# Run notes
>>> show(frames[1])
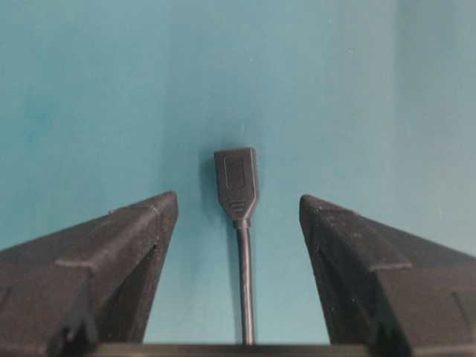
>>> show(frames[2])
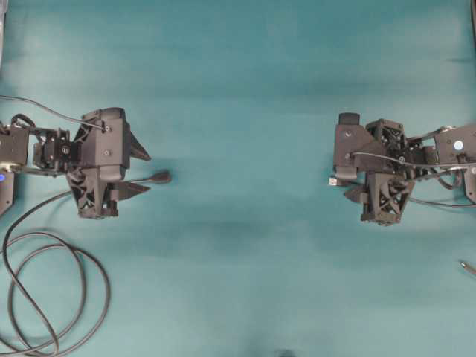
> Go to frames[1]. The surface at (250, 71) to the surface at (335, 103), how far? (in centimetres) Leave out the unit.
4.5
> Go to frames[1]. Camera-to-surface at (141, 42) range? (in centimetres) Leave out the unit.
23.6
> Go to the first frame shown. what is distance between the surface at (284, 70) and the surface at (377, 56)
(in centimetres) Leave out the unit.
4.7
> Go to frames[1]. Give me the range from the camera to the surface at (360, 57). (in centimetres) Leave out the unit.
23.6
